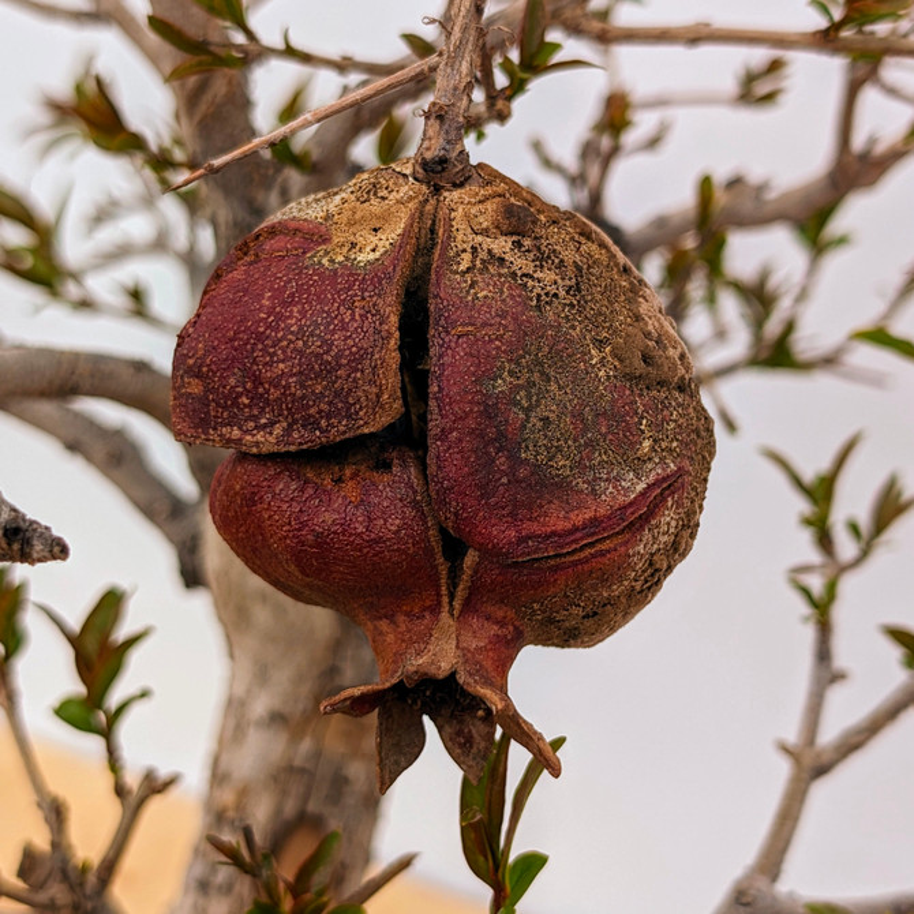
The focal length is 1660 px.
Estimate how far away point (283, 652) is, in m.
0.330
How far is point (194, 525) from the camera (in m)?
0.368
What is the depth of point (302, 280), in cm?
22.0
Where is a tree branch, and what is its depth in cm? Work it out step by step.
Pixel: (315, 119)
Edge pixels: (171, 187), (438, 59)
Size in the image = sqrt((438 - 171)^2 + (187 - 59)^2) = 296 px
Actual size: about 3.9 cm
Depth = focal length * actual size / size in the image = 1660 * 3.9 / 296 = 21.9 cm
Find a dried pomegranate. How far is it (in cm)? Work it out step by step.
Pixel: (446, 435)
Edge pixels: (332, 195), (555, 768)
Size in the image = sqrt((555 - 332)^2 + (768 - 195)^2) = 615 px
Actual size: about 8.2 cm
Depth = focal length * actual size / size in the image = 1660 * 8.2 / 615 = 22.1 cm
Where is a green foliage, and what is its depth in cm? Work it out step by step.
Pixel: (98, 666)
Edge pixels: (105, 591), (116, 772)
Size in the image = sqrt((116 - 105)^2 + (772 - 591)^2) = 181 px
Actual size: about 3.1 cm
Depth = focal length * actual size / size in the image = 1660 * 3.1 / 181 = 28.4 cm
